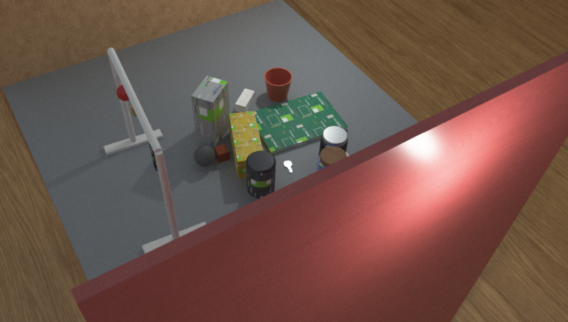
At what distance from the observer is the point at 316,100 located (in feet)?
5.30

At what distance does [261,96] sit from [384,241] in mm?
786

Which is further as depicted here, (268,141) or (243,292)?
(268,141)

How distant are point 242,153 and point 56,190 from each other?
19.10 inches

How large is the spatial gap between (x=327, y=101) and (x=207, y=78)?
385 millimetres

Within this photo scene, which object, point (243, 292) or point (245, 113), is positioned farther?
point (245, 113)

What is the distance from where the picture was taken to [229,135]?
1.52 meters

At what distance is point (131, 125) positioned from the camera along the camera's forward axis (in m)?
1.43

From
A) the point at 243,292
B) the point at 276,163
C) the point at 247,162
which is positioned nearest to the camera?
the point at 243,292

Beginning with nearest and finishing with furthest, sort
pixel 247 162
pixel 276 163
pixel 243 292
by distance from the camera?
pixel 243 292 → pixel 247 162 → pixel 276 163

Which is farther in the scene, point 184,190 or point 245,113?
point 245,113

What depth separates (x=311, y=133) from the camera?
152.3 cm

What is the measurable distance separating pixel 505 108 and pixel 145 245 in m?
0.84

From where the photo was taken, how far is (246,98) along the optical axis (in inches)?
62.33

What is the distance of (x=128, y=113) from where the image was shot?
1.40 meters

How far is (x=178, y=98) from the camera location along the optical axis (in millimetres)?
1616

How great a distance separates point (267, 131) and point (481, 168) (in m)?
0.67

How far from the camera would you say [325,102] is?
1.61 m

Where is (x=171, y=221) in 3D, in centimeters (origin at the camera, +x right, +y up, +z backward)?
(-25.6, -13.6, -121.0)

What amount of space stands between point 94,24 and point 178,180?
0.61 meters

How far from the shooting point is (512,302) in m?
2.11

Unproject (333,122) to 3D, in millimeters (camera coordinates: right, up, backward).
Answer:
(143, 112, -1555)

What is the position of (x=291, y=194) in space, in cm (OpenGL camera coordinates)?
(0.9, -4.4, -68.7)
